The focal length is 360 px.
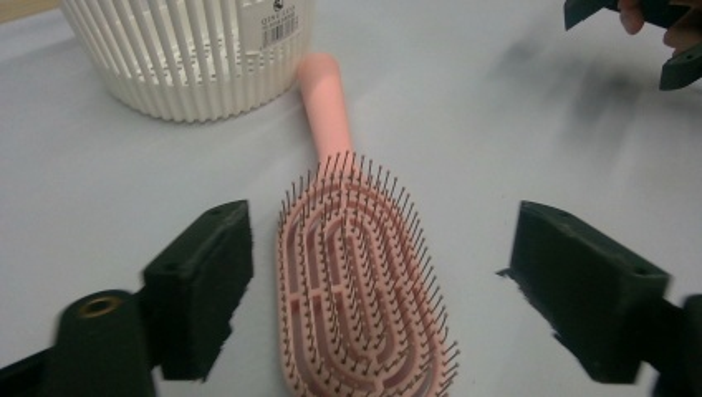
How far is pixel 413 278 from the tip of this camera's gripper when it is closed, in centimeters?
7.5

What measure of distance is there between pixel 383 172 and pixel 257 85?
0.320 feet

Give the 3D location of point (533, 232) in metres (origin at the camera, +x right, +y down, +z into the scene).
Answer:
(0.045, 0.008, 0.088)

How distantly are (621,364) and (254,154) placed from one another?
199 millimetres

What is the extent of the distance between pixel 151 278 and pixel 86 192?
164 mm

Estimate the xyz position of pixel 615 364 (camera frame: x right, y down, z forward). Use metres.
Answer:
(0.051, 0.032, 0.069)

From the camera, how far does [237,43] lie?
7.83 inches

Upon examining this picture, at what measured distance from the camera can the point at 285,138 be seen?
234mm

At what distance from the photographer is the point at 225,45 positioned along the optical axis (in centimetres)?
19.5

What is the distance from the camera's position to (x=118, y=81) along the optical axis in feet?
0.69

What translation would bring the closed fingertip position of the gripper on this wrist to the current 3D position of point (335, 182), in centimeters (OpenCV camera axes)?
(-1.8, -1.6, 8.0)

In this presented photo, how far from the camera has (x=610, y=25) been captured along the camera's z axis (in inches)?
16.45

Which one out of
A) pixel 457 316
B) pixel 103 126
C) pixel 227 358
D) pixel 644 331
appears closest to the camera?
pixel 644 331

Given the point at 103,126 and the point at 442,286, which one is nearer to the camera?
the point at 442,286

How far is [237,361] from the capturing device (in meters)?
0.15

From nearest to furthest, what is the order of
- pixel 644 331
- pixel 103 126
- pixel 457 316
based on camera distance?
1. pixel 644 331
2. pixel 457 316
3. pixel 103 126

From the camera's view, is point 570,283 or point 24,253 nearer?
point 570,283

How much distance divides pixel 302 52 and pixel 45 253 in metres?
0.19

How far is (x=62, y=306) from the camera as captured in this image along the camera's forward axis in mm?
154

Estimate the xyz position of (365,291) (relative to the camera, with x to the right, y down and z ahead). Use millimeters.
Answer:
(6, 43, 165)

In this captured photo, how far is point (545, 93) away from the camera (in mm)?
313

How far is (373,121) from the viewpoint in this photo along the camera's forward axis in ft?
0.84

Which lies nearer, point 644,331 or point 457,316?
point 644,331

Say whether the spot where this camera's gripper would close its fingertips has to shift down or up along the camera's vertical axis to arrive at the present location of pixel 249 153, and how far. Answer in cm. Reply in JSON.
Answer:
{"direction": "up", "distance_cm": 3.6}

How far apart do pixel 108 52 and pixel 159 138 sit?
0.05 metres

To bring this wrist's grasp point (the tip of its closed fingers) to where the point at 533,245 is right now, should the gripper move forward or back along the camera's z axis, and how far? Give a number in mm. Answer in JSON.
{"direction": "back", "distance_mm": 25}

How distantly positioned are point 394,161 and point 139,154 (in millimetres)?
155
